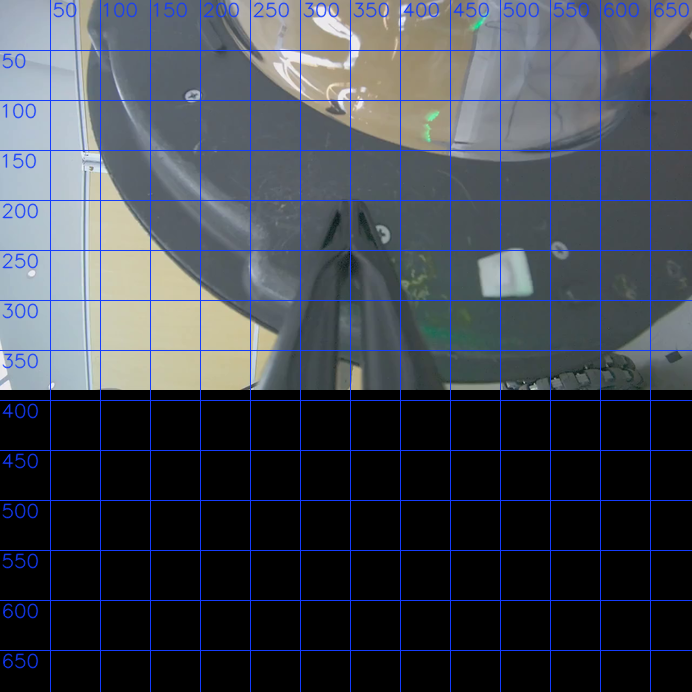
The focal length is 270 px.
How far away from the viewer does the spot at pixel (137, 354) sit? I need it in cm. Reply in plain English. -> Somewhere near 78.5 centimeters.
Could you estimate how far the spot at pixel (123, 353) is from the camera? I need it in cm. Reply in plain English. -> Maybe 78.3 centimeters.
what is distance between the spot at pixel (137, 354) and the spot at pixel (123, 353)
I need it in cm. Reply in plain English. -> It comes to 4.3 centimeters.
